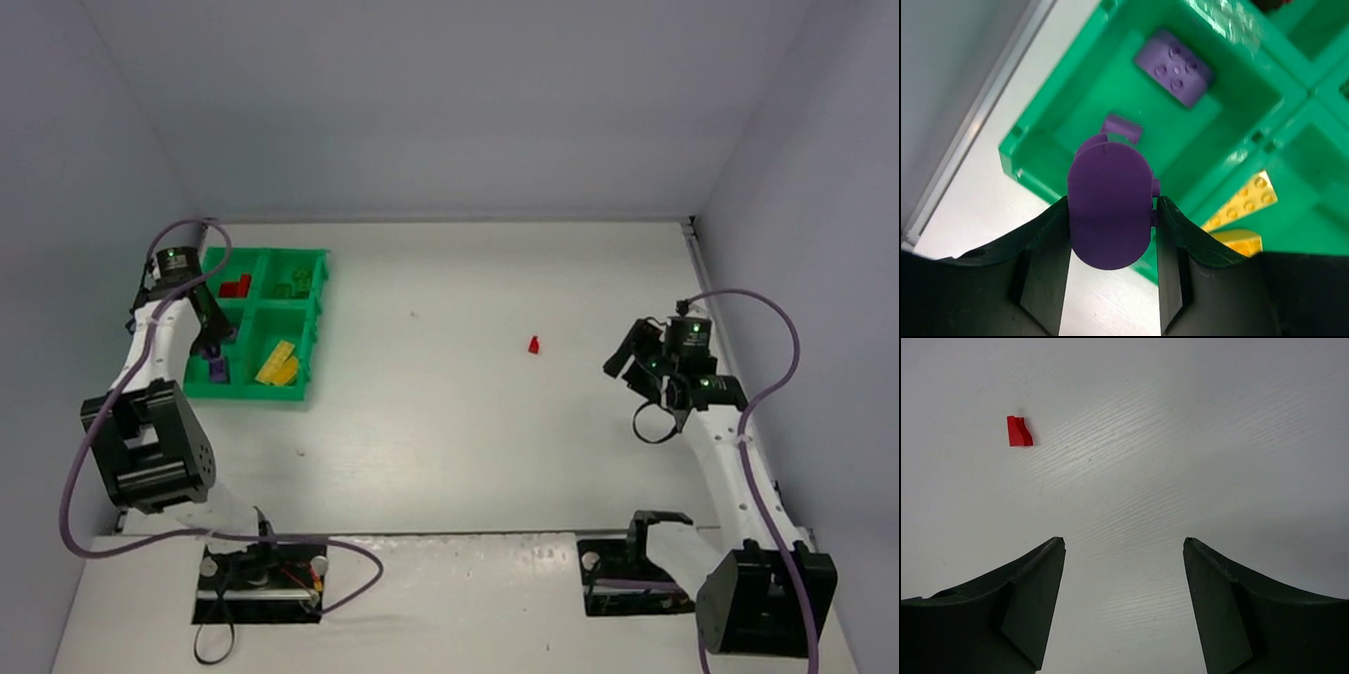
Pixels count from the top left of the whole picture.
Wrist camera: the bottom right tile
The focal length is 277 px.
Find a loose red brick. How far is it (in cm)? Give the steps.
Position in the image: (1018, 431)
Edges: (1018, 416), (1021, 446)
Size in pixels = √((1021 - 1018)² + (446 - 416)²) = 30 px
Physical size ≈ 3.3 cm
Distance from the camera = focal length · physical size / size in pixels = 277 · 3.3 / 30 = 30.5 cm
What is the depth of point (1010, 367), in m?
0.295
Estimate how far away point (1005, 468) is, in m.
0.320
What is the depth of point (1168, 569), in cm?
26.6
